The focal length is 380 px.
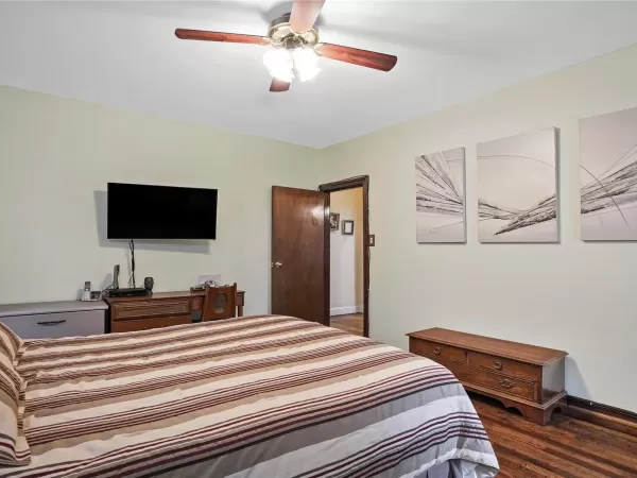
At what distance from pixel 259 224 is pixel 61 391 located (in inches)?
139

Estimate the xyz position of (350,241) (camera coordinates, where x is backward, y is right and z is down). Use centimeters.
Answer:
(-702, 60, 5)

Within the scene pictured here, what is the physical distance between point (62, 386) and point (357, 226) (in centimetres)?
598

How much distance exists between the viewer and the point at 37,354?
5.88ft

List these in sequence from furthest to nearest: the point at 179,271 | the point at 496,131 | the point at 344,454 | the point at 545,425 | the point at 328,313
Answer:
the point at 328,313
the point at 179,271
the point at 496,131
the point at 545,425
the point at 344,454

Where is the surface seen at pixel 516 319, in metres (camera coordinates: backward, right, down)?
(-3.15, 1.64, 0.66)

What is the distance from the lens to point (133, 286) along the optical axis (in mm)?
3858

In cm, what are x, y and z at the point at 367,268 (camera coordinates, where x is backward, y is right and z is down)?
(-453, 59, 35)

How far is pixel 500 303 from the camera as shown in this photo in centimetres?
326

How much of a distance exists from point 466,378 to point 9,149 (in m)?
4.32

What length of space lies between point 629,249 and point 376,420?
233 cm

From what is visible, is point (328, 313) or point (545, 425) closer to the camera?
point (545, 425)

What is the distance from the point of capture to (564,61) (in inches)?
110

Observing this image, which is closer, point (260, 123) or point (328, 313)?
point (260, 123)

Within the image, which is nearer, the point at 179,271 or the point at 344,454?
the point at 344,454

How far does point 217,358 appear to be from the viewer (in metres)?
1.70

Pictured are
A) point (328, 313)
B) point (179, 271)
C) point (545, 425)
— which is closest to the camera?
point (545, 425)

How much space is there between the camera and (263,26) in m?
2.38

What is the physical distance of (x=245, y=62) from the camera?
9.34ft

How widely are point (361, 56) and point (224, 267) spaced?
9.74ft

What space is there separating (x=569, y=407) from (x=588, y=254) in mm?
1132

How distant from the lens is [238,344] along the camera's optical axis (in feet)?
6.35

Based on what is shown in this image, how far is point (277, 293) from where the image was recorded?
4809 mm
